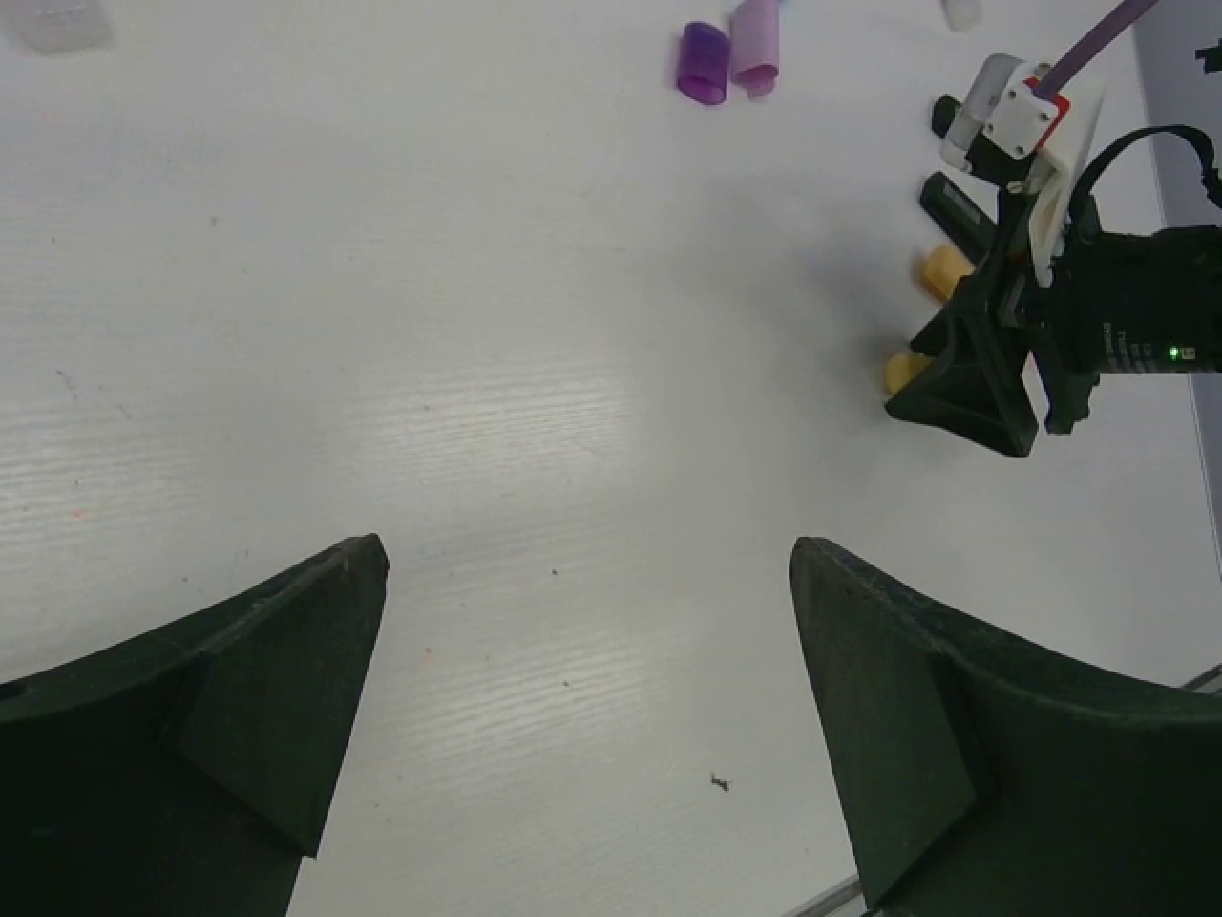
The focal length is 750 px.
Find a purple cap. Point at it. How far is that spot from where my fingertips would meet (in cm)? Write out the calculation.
Where the fingertips would meet: pixel (587, 550), depth ≈ 14.9 cm
Purple cap: pixel (701, 81), depth ≈ 35.2 cm
Forward = object depth − fingertip depth = 35.2 − 14.9 = 20.3 cm
Right of the fingertips ≈ 4.6 cm
Down from the fingertips ≈ -20.0 cm
Straight-line distance = √(forward² + right² + down²) = √(20.3² + 4.6² + (-20.0)²) = 28.9 cm
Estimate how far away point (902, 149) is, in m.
0.442
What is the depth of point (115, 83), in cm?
23.8
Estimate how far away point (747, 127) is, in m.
0.379
